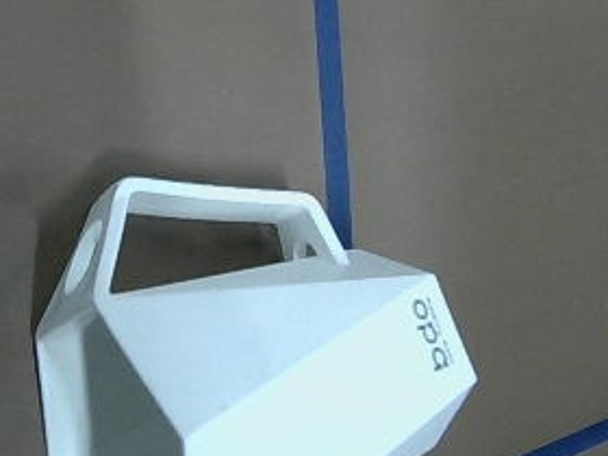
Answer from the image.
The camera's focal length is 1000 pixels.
**Question:** How much extra depth does the spot at (x=448, y=24) have over the spot at (x=263, y=292)?
**Answer:** 3.5 inches

**Question:** How far off is the spot at (x=250, y=431) from whoever took this picture?
**Answer:** 9.7 inches

**Question:** what is distance of the spot at (x=602, y=31) to the camera
**Answer:** 16.1 inches

**Question:** Please identify which of the spot at (x=1, y=98) and the spot at (x=428, y=79) is nearest the camera.
**Answer:** The spot at (x=1, y=98)

**Question:** Where along the depth axis is the spot at (x=433, y=140), counting from the camera?
**Answer:** 14.4 inches

**Question:** how far between the spot at (x=1, y=98) and the spot at (x=433, y=140)
**Answer:** 6.4 inches

